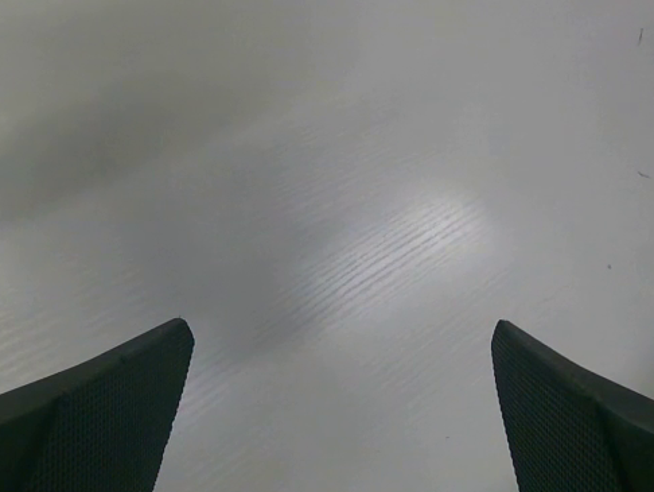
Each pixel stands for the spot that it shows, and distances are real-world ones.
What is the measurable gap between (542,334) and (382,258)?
0.490 ft

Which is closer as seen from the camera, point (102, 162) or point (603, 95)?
point (102, 162)

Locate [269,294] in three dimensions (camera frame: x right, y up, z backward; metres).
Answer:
(-0.027, -0.023, -0.254)

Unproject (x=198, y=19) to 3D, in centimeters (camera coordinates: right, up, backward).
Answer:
(-5.1, 9.1, -21.9)

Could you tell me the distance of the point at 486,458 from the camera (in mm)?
348

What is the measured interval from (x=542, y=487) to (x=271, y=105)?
18.9cm

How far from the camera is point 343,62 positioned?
252 mm

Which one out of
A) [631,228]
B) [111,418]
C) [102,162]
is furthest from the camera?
[631,228]

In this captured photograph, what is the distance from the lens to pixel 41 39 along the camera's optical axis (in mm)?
197

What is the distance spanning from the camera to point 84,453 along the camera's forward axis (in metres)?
0.09

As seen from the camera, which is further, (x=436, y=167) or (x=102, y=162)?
(x=436, y=167)

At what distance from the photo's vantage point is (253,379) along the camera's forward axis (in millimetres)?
257

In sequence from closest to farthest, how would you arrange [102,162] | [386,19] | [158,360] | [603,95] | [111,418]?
[111,418] → [158,360] → [102,162] → [386,19] → [603,95]

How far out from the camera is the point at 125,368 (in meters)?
0.11

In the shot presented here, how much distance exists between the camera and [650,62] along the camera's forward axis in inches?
14.08

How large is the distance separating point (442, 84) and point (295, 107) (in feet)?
0.28

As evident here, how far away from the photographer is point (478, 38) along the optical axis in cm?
28.5

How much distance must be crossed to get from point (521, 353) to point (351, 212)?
0.520 feet

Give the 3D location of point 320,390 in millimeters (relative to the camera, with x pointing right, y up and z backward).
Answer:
(-3, -76, -277)

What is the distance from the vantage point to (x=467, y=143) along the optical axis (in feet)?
0.96

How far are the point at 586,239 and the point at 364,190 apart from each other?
0.18 meters

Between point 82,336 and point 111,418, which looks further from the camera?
point 82,336

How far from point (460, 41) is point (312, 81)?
0.09 metres
